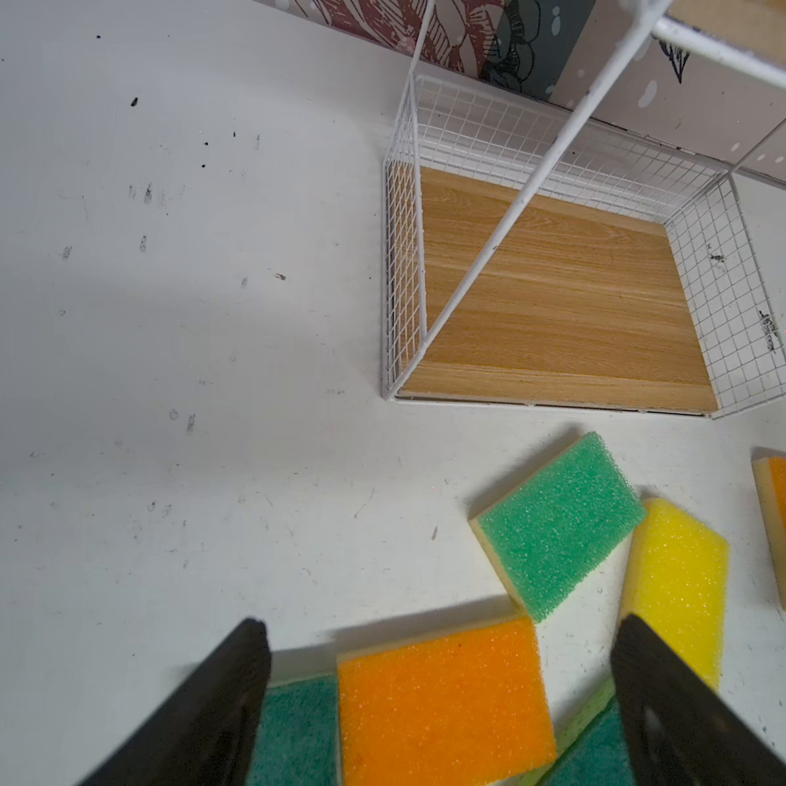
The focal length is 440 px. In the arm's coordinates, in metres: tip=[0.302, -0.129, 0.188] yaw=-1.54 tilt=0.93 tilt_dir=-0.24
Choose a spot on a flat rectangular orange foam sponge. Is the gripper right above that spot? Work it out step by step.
Flat rectangular orange foam sponge: at (445, 701)
Where the gripper would land: (326, 610)
Error right in the picture ≈ 0.064 m
Error up in the picture ≈ -0.042 m
Picture right, in the arm's axes = (cos(yaw), sin(yaw)) = (cos(-1.54), sin(-1.54)) = (0.031, -1.000)
Picture up, in the arm's axes = (-sin(yaw), cos(yaw)) = (1.000, 0.031)
Move = error right × picture right + error up × picture up = 0.064 × (0.031, -1.000) + (-0.042) × (1.000, 0.031) = (-0.040, -0.065) m
Goal = tip + move = (0.302, -0.129) + (-0.040, -0.065) = (0.262, -0.194) m
Distance to move = √((-0.040)² + (-0.065)²) = 0.076 m
Lined up (within 0.02 m)? 0.076 ≥ 0.02, so no
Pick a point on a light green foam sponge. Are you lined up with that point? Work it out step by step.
Light green foam sponge: at (557, 528)
Where the gripper would land: (326, 610)
Error right in the picture ≈ 0.143 m
Error up in the picture ≈ 0.044 m
Picture right, in the arm's axes = (cos(yaw), sin(yaw)) = (cos(-1.54), sin(-1.54)) = (0.031, -1.000)
Picture up, in the arm's axes = (-sin(yaw), cos(yaw)) = (1.000, 0.031)
Move = error right × picture right + error up × picture up = 0.143 × (0.031, -1.000) + 0.044 × (1.000, 0.031) = (0.048, -0.142) m
Goal = tip + move = (0.302, -0.129) + (0.048, -0.142) = (0.350, -0.271) m
Distance to move = √(0.048² + (-0.142)²) = 0.150 m
Lined up (within 0.02 m)? 0.150 ≥ 0.02, so no
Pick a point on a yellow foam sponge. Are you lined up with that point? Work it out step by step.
Yellow foam sponge: at (677, 578)
Where the gripper would land: (326, 610)
Error right in the picture ≈ 0.238 m
Error up in the picture ≈ 0.014 m
Picture right, in the arm's axes = (cos(yaw), sin(yaw)) = (cos(-1.54), sin(-1.54)) = (0.031, -1.000)
Picture up, in the arm's axes = (-sin(yaw), cos(yaw)) = (1.000, 0.031)
Move = error right × picture right + error up × picture up = 0.238 × (0.031, -1.000) + 0.014 × (1.000, 0.031) = (0.021, -0.238) m
Goal = tip + move = (0.302, -0.129) + (0.021, -0.238) = (0.323, -0.367) m
Distance to move = √(0.021² + (-0.238)²) = 0.239 m
Lined up (within 0.02 m)? 0.239 ≥ 0.02, so no
